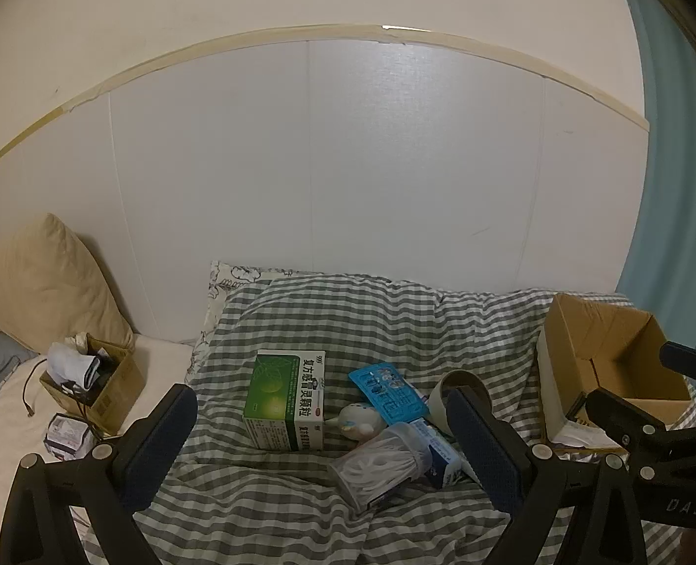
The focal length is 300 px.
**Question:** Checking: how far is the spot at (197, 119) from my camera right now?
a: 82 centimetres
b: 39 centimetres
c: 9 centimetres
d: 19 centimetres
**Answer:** b

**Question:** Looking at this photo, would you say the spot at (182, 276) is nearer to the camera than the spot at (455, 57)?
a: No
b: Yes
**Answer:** a

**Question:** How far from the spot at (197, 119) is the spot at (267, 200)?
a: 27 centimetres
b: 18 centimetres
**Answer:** b

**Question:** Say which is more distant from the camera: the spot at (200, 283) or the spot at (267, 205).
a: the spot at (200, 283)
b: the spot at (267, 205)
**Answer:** a

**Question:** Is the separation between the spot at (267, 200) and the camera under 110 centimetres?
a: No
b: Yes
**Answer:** b

